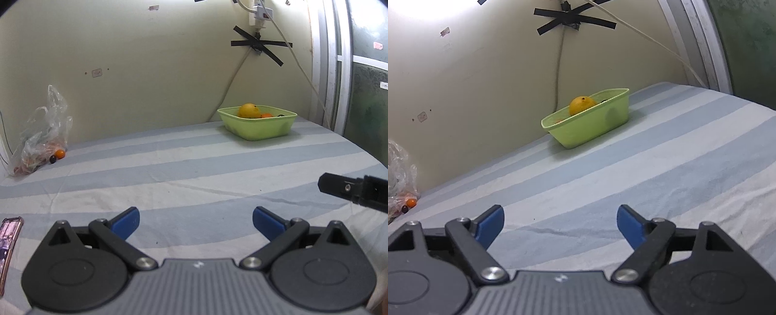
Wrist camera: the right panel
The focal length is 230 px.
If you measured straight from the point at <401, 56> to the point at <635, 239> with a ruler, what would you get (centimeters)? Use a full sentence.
As the crow flies, the point at <401, 56> to the point at <635, 239> is 74.4 cm.
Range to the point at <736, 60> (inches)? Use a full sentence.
From the lens, the point at <736, 60> is about 14.1 in away.
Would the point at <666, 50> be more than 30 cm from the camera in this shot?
Yes.
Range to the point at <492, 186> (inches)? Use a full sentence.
In camera coordinates, the point at <492, 186> has a depth of 16.1 in.
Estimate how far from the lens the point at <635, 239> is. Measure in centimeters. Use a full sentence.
The z-distance from the camera to the point at <635, 239> is 10.8 cm.
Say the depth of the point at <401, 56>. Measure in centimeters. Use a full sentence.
The distance between the lens and the point at <401, 56> is 46.1 cm.
